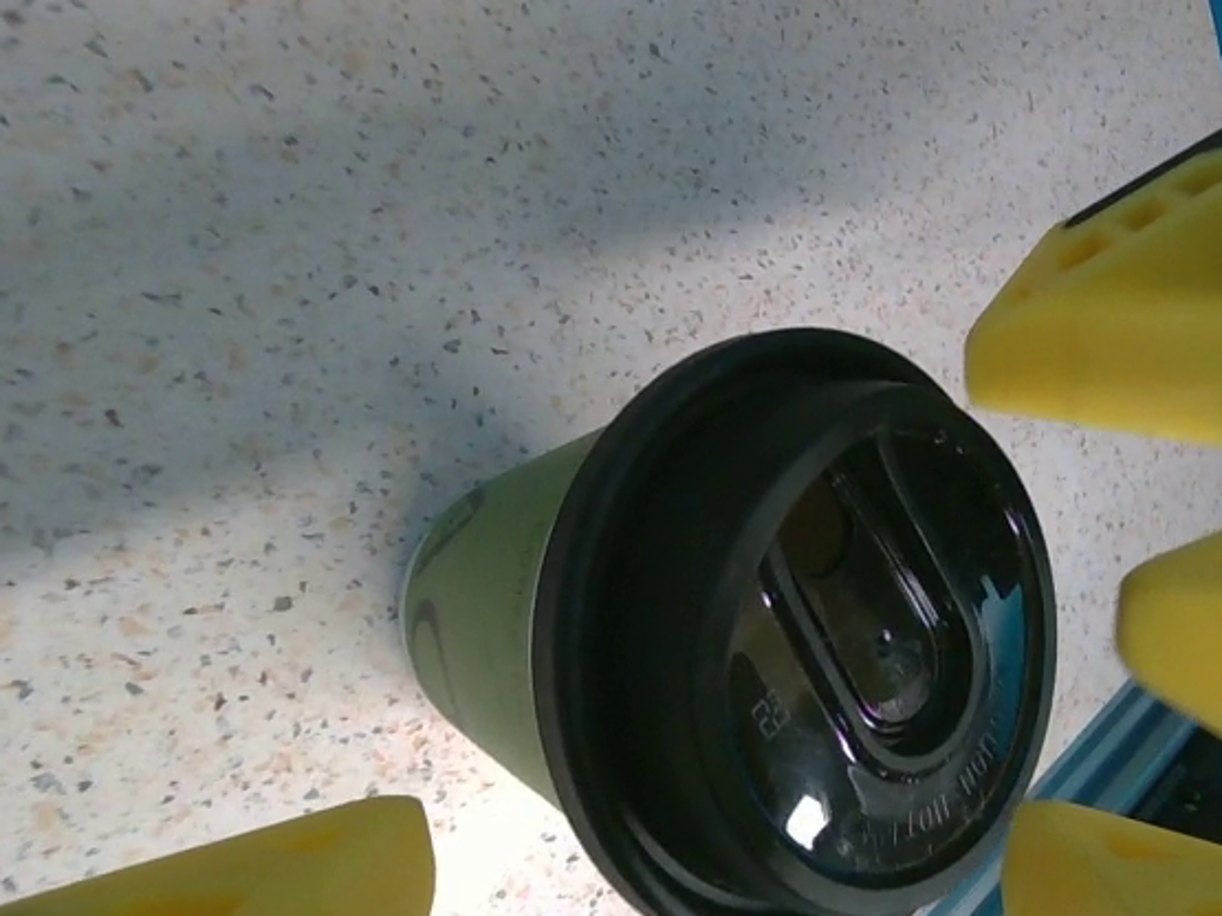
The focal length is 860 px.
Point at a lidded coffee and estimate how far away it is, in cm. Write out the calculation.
Position in the image: (804, 672)
Edge pixels: (573, 825), (979, 427)
Size in pixels = sqrt((979 - 573)^2 + (825 - 427)^2) = 569 px
Actual size ≈ 7.7 cm
Depth = focal length * actual size / size in pixels = 860 * 7.7 / 569 = 11.6 cm
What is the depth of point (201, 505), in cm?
17.4
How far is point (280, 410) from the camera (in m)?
0.183
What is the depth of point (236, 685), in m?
0.176
